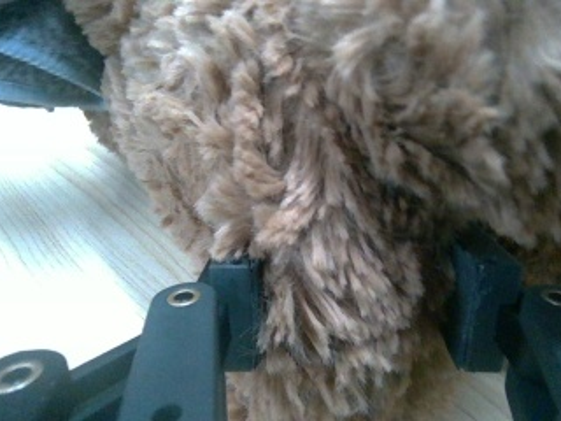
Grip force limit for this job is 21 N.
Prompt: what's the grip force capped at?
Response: 21 N

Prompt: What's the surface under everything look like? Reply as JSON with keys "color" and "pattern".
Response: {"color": "white", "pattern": "wood grain"}

Prompt: I want to know how far the spot at pixel (302, 227) is from the brown plush toy located at (339, 264). Report lengths in cm. Round it.
Response: about 1 centimetre

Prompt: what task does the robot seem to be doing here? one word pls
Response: Grasping

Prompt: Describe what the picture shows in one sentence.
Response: A close-up of a fluffy brown plush toy between the dark jaws of a gripper, with a pale wood-grain surface behind it and a bit of blue fabric at the top left.

